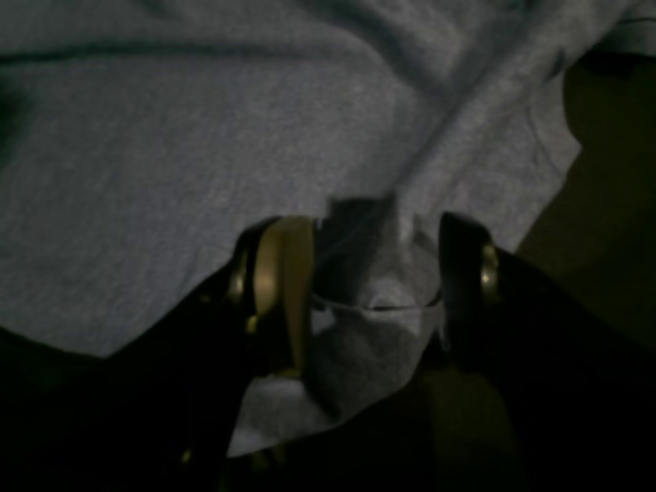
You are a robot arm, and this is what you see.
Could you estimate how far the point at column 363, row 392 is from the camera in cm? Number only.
18.3

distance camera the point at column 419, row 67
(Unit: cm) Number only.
22.2

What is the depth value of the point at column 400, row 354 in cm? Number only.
17.8

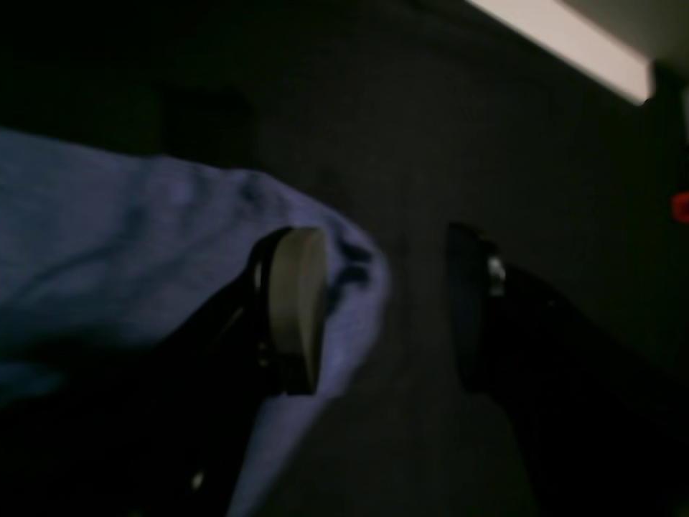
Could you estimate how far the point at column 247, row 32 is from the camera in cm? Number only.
22.5

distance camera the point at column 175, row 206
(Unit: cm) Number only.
19.6

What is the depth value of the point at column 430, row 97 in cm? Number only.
28.8

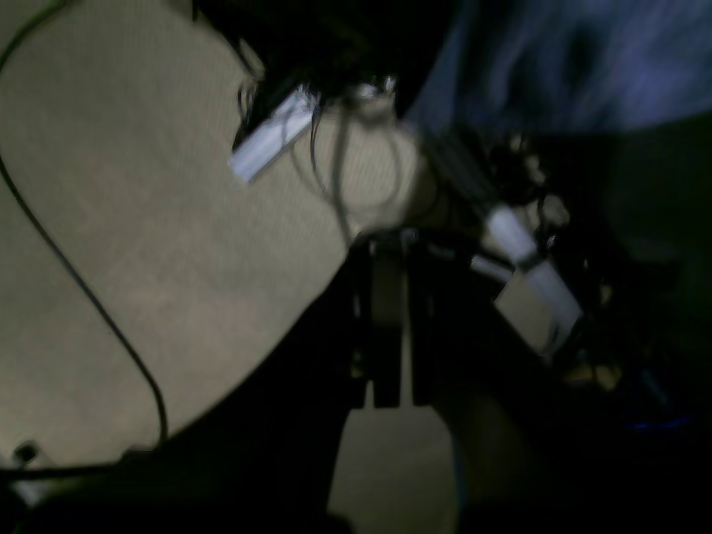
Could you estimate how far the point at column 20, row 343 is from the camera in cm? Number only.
27.3

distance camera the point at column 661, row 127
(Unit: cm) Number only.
15.4

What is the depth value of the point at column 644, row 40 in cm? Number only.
14.2

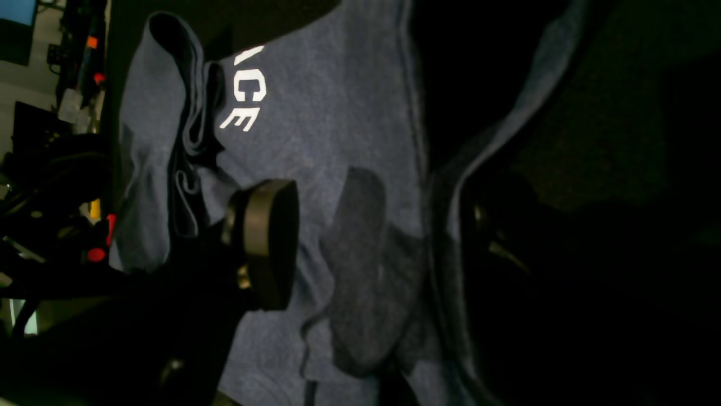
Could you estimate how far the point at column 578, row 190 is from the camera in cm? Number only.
8.0

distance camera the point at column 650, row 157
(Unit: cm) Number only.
7.4

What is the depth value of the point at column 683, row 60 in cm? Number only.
6.9

